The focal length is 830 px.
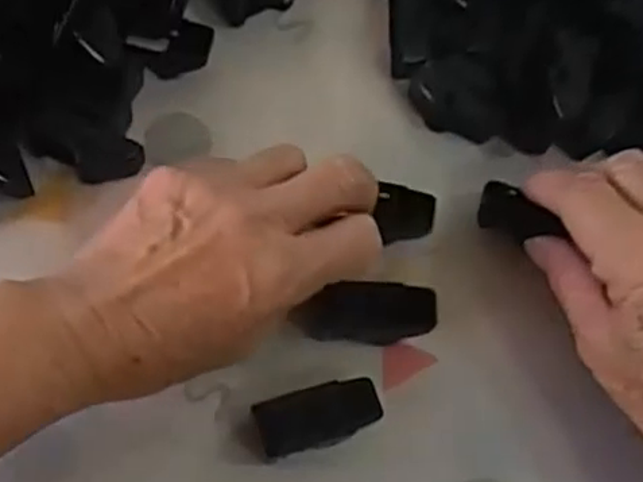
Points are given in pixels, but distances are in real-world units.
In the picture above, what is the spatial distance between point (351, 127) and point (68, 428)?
19.1cm

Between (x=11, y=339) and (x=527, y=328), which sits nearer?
(x=11, y=339)

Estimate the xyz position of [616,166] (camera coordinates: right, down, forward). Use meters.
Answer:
(0.115, -0.029, 0.342)

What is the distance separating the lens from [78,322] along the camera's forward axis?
0.934ft

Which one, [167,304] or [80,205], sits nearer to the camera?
[167,304]

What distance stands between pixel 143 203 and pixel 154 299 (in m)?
0.042

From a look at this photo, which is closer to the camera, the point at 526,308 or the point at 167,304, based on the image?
the point at 167,304

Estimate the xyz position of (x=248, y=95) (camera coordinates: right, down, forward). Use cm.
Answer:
(-3.5, -7.0, 40.2)

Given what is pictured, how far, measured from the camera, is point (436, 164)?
0.398m

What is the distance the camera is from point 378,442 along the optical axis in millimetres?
339

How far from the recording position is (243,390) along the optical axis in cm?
34.4

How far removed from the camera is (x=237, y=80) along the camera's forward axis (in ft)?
1.323

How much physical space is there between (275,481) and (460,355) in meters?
0.095

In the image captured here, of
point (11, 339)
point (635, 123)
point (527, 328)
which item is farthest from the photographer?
point (635, 123)

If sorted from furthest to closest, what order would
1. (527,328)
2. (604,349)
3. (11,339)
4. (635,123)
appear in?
(635,123) → (527,328) → (604,349) → (11,339)

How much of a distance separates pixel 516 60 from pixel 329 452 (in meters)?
0.197

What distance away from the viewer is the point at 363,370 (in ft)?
1.157

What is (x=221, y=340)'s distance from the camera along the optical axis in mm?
299

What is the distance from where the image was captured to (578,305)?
0.343 meters

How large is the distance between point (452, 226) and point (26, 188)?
191mm

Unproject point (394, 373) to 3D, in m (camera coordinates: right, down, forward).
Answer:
(0.031, 0.056, 0.353)

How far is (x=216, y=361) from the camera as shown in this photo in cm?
30.3

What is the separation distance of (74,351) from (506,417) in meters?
0.178
